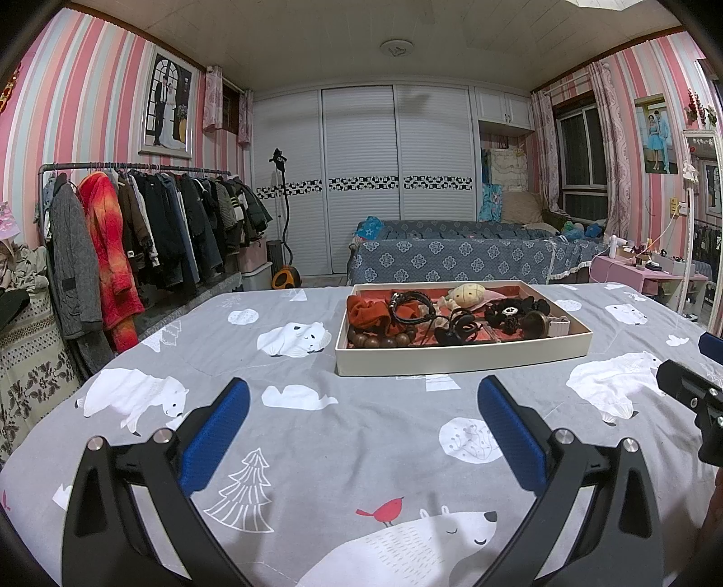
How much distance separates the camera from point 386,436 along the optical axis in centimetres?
20.7

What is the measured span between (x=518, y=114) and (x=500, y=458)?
415.0cm

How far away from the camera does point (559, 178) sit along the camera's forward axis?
2.62m

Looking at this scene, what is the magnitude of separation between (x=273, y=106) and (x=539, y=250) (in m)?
3.50

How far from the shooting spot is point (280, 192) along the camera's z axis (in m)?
3.31

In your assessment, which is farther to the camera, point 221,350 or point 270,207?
point 270,207

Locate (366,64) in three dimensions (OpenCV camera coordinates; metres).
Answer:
(0.050, -2.770, 2.457)

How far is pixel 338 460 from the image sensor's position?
0.603 feet

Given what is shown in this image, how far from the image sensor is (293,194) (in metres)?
3.33

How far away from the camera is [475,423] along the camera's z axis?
0.685ft

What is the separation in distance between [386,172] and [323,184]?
0.80 meters

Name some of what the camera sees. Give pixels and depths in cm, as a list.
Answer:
- jewelry tray (461, 357): 27.8 cm
- bed (362, 474): 17.0 cm

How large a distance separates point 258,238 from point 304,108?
76.66 inches

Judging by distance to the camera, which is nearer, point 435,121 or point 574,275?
point 574,275

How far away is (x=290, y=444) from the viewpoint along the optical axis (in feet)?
0.66

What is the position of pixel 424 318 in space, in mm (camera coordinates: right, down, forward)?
(79, 28, 348)

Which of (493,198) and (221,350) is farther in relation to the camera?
(493,198)

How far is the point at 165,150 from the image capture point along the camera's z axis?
162.5cm
